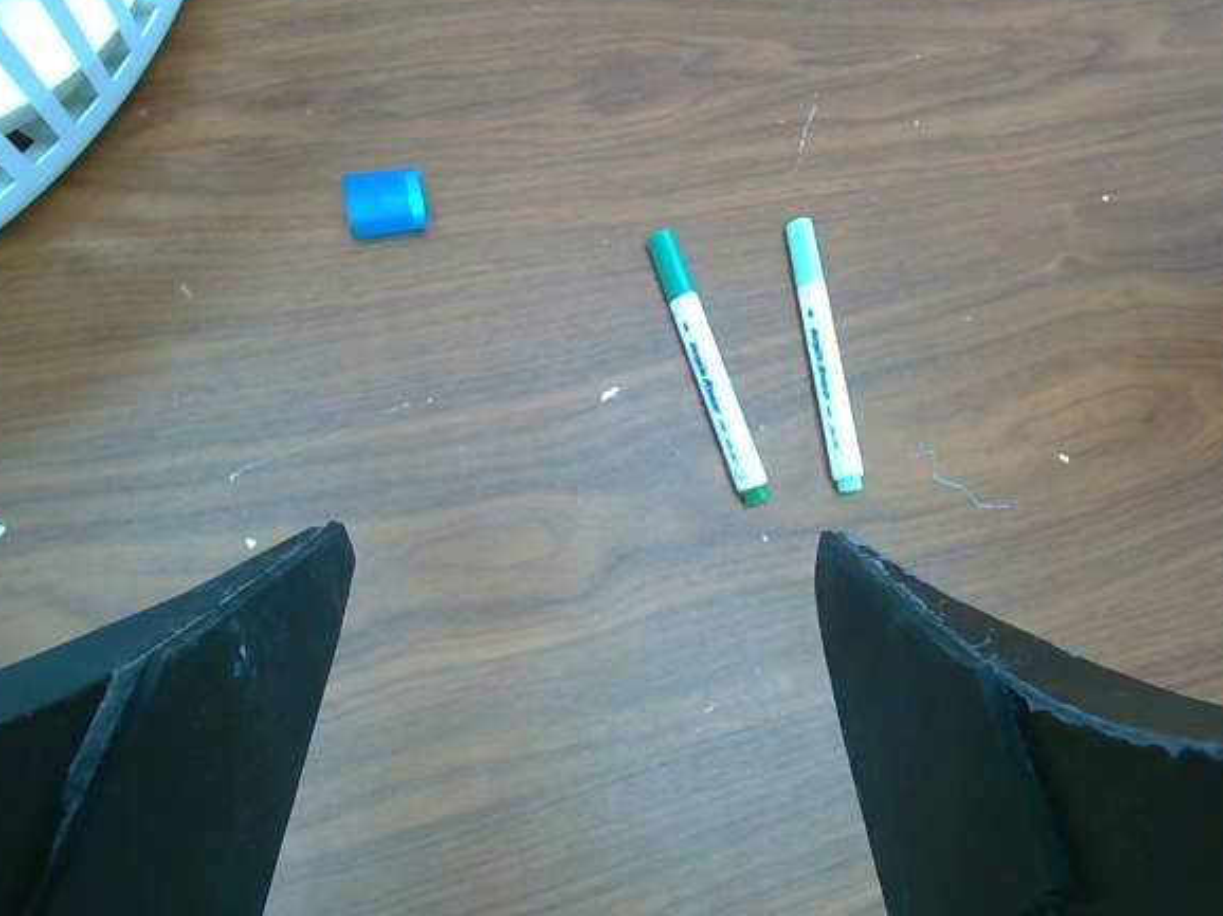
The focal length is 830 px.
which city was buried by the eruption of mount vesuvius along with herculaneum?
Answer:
pompeii was buried by the eruption in 79 ad.
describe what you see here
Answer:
two slim markers with white barrels, one with a dark green cap and one with a pale mint cap, lie on a wood-grain surface near a small blue cylinder. part of a pale slatted basket-like object shows in the top left corner. two dark gripper fingers reach in from the bottom corners, and there are a few white specks and bits of thread around.
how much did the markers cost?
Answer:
i can't tell what the markers cost from a photo.
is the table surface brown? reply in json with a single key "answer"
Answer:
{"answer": "yes"}
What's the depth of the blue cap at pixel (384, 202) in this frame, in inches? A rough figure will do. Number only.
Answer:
13
